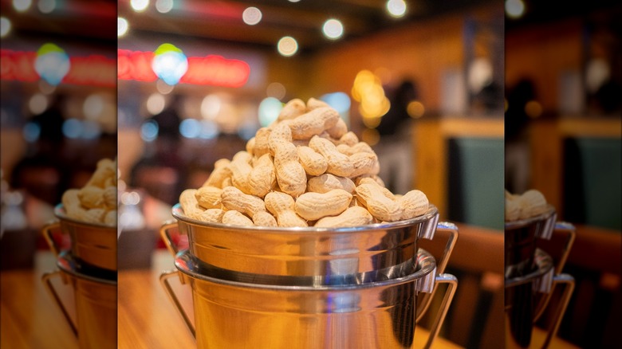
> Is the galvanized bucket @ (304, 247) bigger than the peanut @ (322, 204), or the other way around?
galvanized bucket
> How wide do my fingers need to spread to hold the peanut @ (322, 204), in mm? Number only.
16
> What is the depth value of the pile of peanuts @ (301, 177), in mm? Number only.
587
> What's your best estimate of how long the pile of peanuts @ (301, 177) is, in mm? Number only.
175
